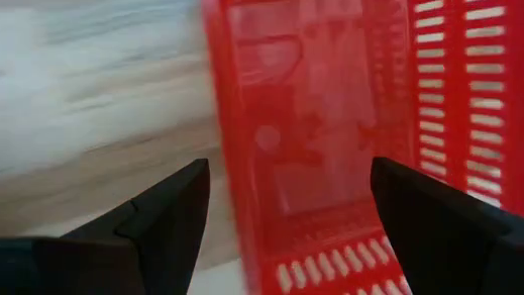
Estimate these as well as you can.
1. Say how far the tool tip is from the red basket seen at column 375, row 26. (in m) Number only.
0.090
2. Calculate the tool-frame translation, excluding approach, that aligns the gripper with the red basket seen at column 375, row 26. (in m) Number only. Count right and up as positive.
(0.045, 0.042)
